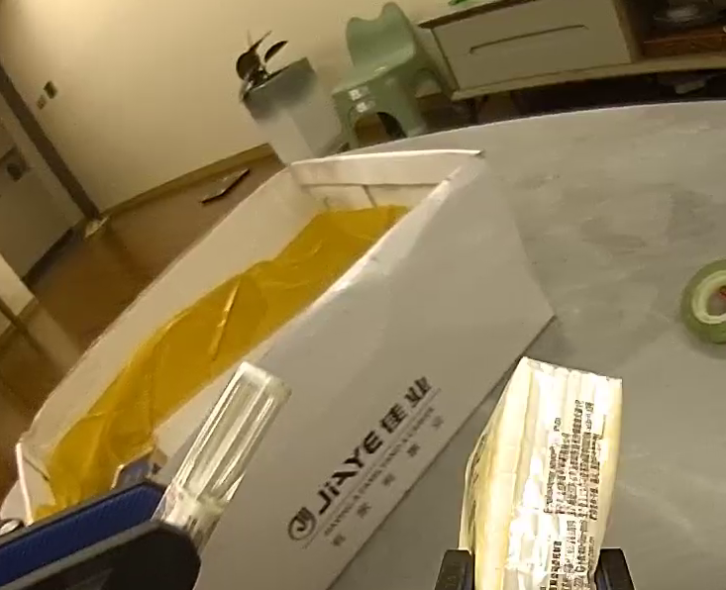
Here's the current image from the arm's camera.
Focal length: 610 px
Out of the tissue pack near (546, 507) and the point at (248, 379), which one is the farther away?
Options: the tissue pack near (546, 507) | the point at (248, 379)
the point at (248, 379)
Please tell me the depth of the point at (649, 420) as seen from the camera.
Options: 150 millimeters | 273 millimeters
273 millimeters
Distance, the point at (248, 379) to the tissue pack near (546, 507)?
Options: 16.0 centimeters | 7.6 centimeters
7.6 centimeters
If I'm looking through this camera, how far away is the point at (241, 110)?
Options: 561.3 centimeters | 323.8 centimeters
323.8 centimeters
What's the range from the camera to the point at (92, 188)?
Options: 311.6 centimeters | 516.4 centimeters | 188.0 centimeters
516.4 centimeters
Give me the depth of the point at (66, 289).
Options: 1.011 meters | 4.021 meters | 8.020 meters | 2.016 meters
4.021 meters
